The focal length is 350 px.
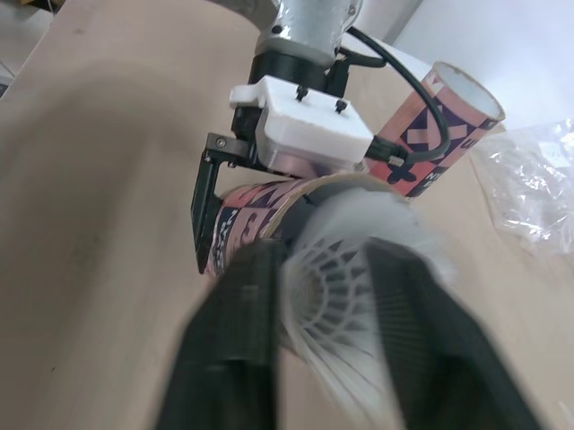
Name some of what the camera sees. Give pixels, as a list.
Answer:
- white shuttlecock (345,274)

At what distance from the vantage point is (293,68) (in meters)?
0.194

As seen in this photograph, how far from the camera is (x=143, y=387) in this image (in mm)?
183

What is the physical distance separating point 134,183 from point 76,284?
85mm

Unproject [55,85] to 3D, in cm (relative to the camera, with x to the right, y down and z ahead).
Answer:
(-18.6, -10.4, 27.8)

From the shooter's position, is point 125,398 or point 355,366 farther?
point 125,398

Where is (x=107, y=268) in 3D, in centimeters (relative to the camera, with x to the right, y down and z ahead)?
(-10.9, 3.2, 21.1)

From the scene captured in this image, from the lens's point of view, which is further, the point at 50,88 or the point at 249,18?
the point at 50,88

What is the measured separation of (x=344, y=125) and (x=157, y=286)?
0.153 meters

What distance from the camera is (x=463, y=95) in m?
0.253

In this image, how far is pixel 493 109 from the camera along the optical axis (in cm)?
25.9

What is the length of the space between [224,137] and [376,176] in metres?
0.161

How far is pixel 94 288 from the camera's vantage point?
20.1 centimetres

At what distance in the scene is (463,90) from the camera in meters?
0.261

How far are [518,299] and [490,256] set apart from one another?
0.179 feet

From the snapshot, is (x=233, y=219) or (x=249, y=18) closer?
(x=233, y=219)

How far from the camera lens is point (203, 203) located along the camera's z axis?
7.53 inches

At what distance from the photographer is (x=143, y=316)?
20.4 cm
